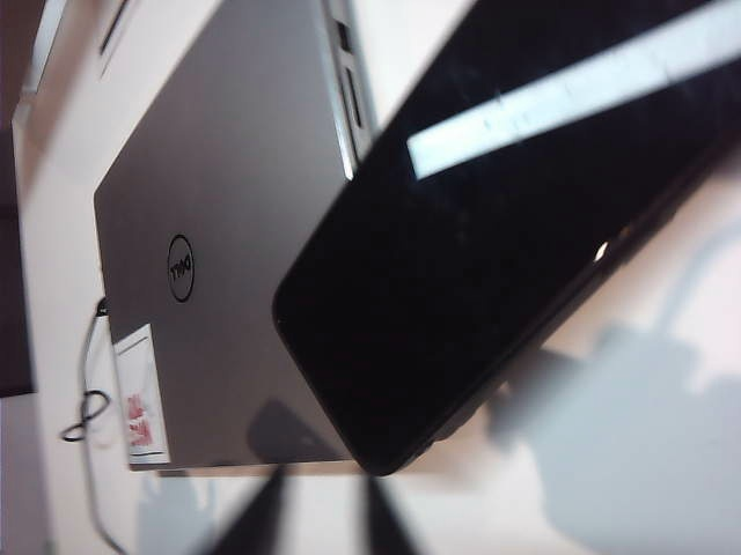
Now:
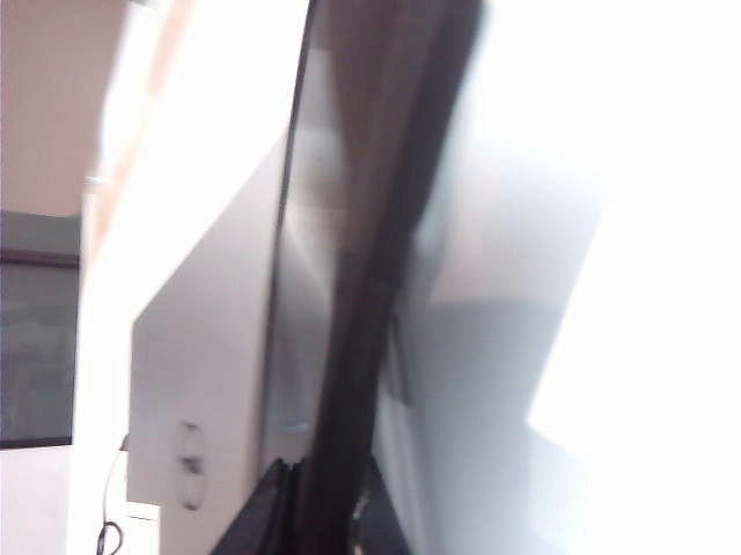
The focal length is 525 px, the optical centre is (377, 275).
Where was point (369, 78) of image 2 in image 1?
out of view
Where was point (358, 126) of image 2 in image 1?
out of view
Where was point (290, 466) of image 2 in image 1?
on the gripper
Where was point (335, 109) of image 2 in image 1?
out of view
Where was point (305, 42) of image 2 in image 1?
out of view
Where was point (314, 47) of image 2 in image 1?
out of view
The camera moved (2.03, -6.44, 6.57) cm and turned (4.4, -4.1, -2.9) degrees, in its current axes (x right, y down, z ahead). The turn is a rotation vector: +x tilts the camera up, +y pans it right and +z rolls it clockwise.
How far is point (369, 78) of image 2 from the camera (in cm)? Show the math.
Same point in image 1: out of view, so can't triangulate
Depth by eye ≈ 11.9 cm
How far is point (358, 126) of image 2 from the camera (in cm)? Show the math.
Same point in image 1: out of view, so can't triangulate
Depth by eye ≈ 12.1 cm
